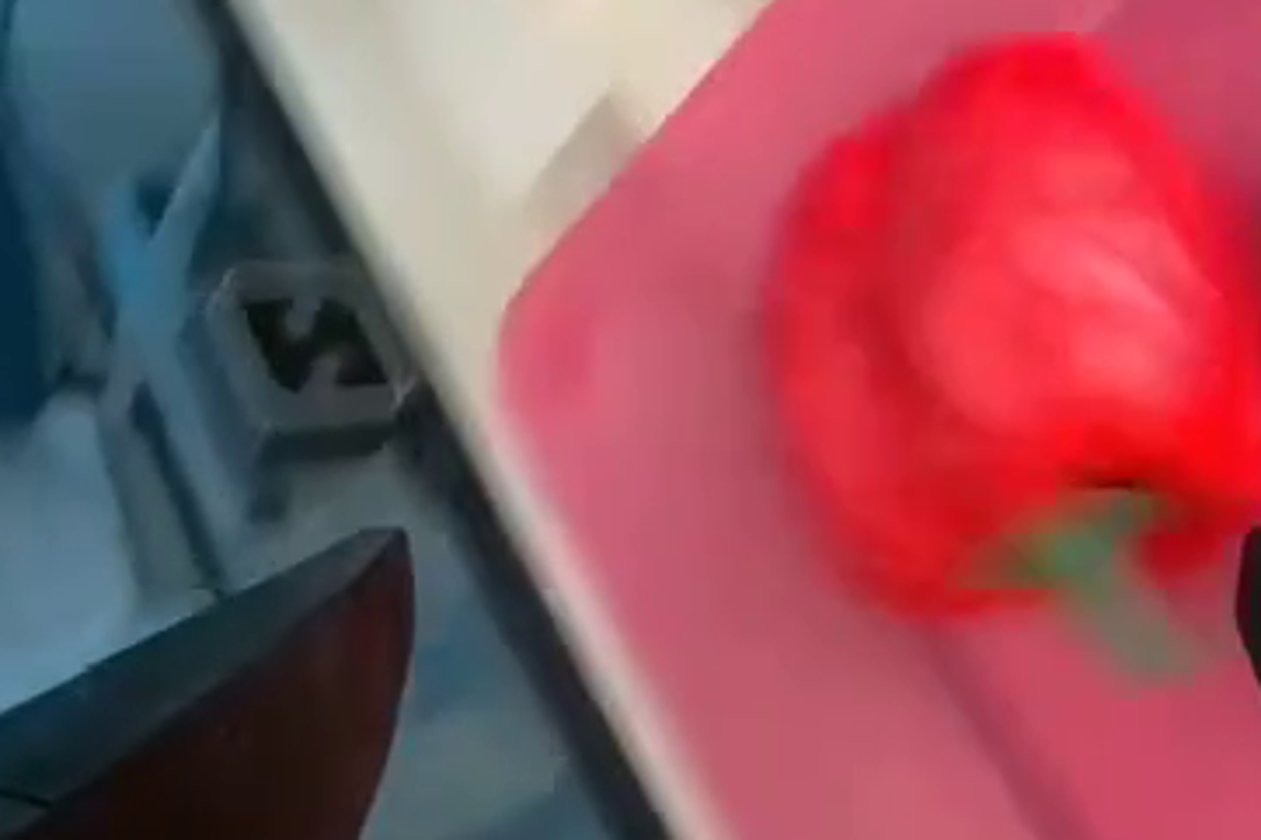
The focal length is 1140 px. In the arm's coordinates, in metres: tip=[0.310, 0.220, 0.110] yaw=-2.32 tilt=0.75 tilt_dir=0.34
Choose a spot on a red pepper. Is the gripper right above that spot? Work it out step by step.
Red pepper: pixel (1032, 381)
Spot straight below the gripper: (1079, 510)
Gap right in the picture ≈ -0.005 m
Gap up in the picture ≈ 0.017 m
Picture right, in the arm's axes = (cos(yaw), sin(yaw)) = (cos(-2.32), sin(-2.32)) = (-0.681, -0.732)
Picture up, in the arm's axes = (-sin(yaw), cos(yaw)) = (0.732, -0.681)
Move = gap right × picture right + gap up × picture up = -0.005 × (-0.681, -0.732) + 0.017 × (0.732, -0.681) = (0.016, -0.008) m
New position = tip + move = (0.310, 0.220) + (0.016, -0.008) = (0.326, 0.212) m
Length of the move = √(0.016² + (-0.008)²) = 0.018 m
Lined up (within 0.02 m)? 0.018 < 0.02, so yes
